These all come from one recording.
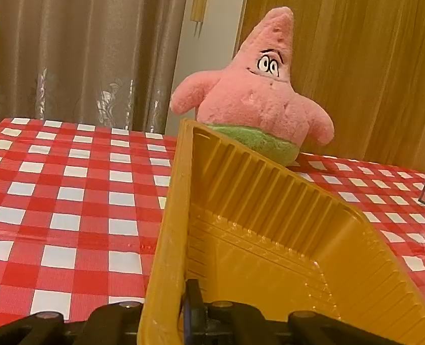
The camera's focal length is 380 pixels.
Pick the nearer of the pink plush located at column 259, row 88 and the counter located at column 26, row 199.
counter
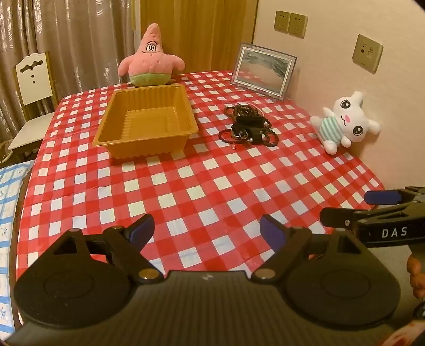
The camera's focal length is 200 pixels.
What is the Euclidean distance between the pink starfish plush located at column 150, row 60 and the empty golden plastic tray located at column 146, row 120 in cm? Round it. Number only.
25
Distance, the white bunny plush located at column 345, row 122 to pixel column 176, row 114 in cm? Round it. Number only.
46
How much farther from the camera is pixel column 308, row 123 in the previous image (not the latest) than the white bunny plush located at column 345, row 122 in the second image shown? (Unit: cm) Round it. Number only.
13
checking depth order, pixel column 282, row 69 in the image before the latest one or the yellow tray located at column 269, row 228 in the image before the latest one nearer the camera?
yellow tray located at column 269, row 228 in the image before the latest one
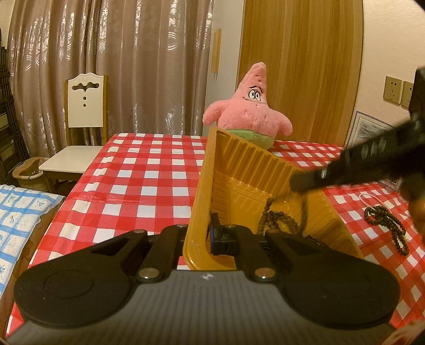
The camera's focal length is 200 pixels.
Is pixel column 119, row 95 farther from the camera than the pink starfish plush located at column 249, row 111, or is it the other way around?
pixel column 119, row 95
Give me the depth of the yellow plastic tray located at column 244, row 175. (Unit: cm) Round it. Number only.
34
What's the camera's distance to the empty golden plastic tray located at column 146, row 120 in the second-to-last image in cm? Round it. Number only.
52
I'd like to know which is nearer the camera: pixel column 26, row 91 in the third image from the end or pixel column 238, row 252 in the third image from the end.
pixel column 238, row 252 in the third image from the end
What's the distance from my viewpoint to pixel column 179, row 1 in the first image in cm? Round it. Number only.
127
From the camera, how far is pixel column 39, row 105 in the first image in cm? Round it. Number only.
134
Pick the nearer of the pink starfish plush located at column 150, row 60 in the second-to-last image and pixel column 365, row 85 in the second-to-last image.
pixel column 365, row 85 in the second-to-last image
